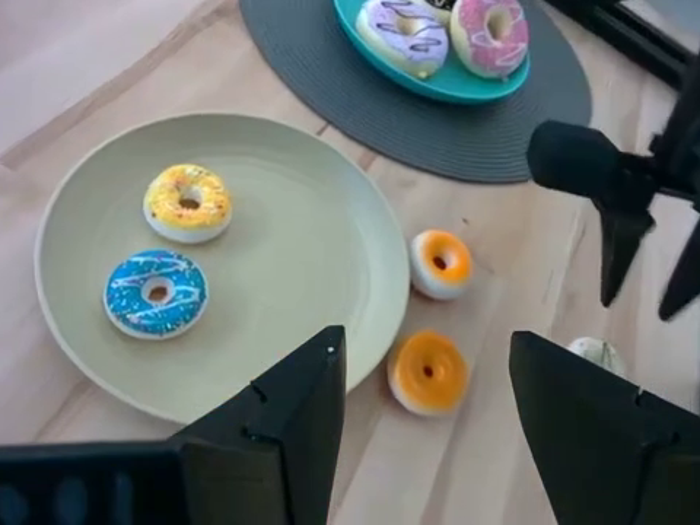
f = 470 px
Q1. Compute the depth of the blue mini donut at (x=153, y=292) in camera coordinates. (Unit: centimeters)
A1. Approx. 25.4 cm.

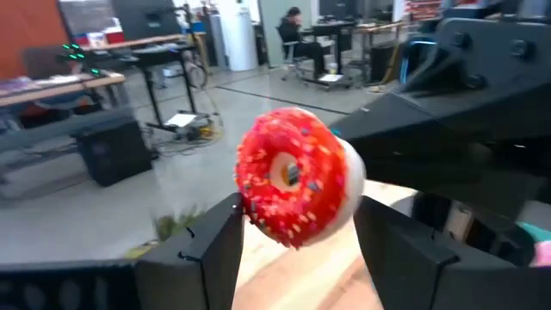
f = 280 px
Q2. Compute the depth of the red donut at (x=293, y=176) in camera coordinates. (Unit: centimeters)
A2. Approx. 9.5 cm.

